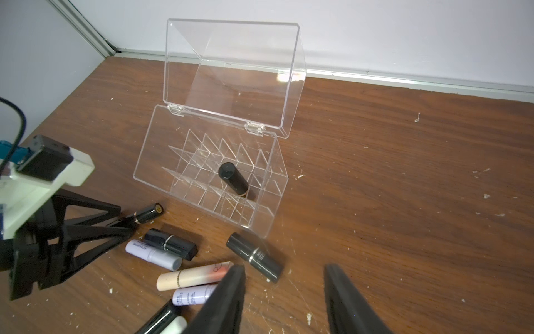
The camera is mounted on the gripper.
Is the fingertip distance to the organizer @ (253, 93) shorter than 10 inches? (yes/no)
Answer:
No.
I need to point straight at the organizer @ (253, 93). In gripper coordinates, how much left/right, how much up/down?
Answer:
1.9 inches left; 1.7 inches up.
